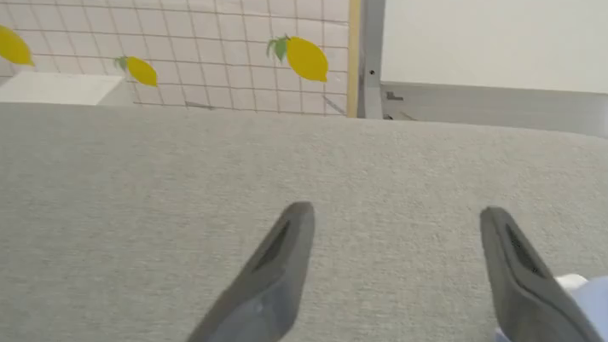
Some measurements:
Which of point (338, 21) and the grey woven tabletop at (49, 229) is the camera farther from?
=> Point (338, 21) sits farther back.
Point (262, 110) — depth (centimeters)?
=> About 95.6 centimeters from the camera.
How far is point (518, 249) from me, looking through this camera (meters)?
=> Somewhere near 0.088 meters.
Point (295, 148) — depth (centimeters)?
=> Approximately 34.1 centimeters.
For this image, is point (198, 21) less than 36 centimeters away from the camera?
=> no
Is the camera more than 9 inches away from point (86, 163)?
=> yes
